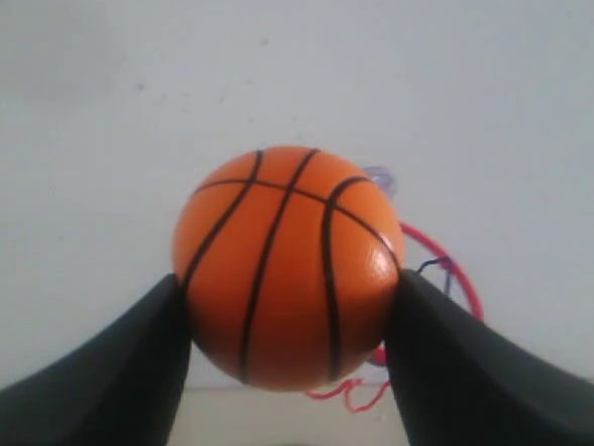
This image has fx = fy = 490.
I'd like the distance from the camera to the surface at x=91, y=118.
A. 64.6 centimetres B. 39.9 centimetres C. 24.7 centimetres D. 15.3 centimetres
C. 24.7 centimetres

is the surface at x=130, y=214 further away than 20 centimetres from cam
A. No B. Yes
B. Yes

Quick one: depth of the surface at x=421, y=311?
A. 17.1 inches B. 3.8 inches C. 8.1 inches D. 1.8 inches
B. 3.8 inches

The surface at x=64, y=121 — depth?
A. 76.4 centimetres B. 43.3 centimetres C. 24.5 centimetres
C. 24.5 centimetres

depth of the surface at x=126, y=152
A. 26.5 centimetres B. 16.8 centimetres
A. 26.5 centimetres

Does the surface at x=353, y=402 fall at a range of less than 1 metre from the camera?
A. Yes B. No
A. Yes

